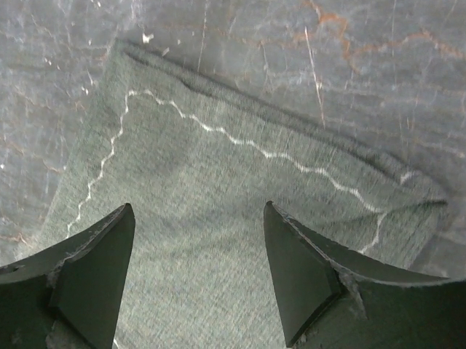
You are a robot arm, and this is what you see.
Query: Is the dark grey stitched cloth napkin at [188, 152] still farther away than 1 in along the line the tool tip is pointing?
Result: yes
Query: How far should you strafe to line up with the dark grey stitched cloth napkin?
Result: left 0.3 in
